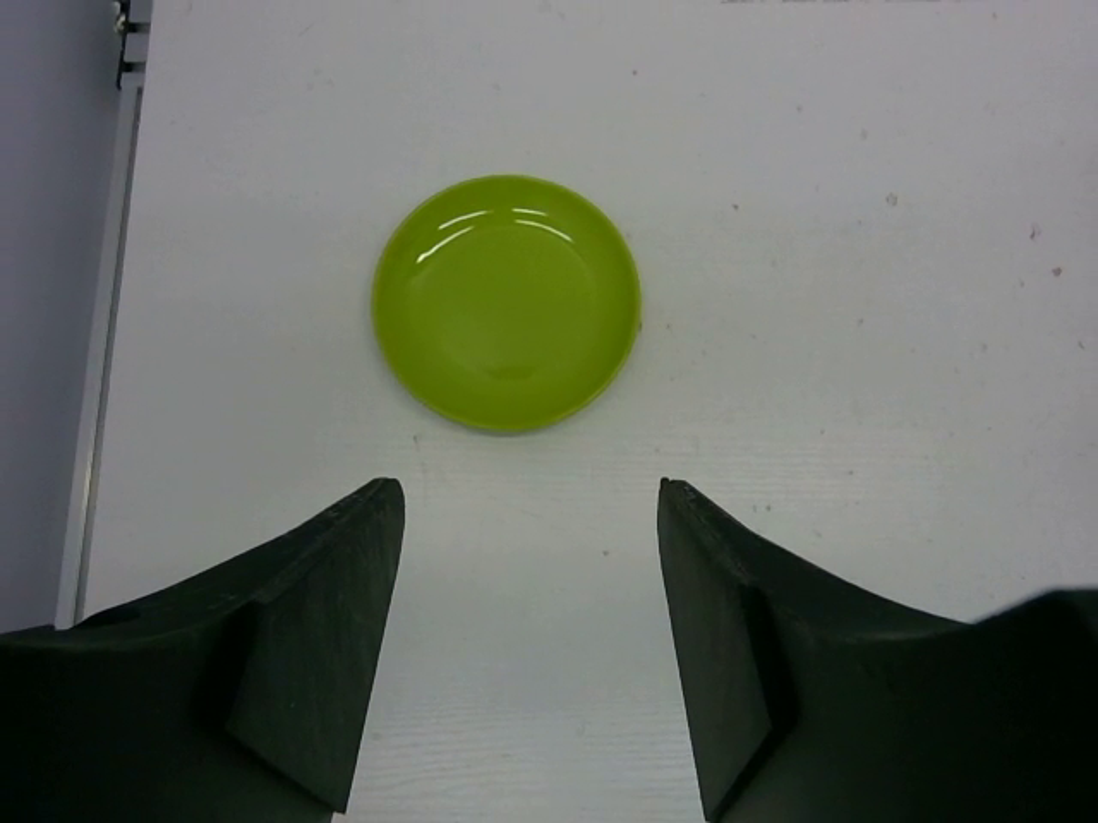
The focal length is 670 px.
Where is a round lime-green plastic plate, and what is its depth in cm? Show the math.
Pixel: (508, 290)
Edges: (413, 394), (598, 210)
Size in pixels = √((598 − 413)² + (394 − 210)²) = 261 px
True size ≈ 14.8 cm
Depth = focal length × true size ÷ size in pixels = 670 × 14.8 ÷ 261 = 38.0 cm
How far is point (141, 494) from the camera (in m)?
0.367
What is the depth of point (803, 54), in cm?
42.1
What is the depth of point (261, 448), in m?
0.372
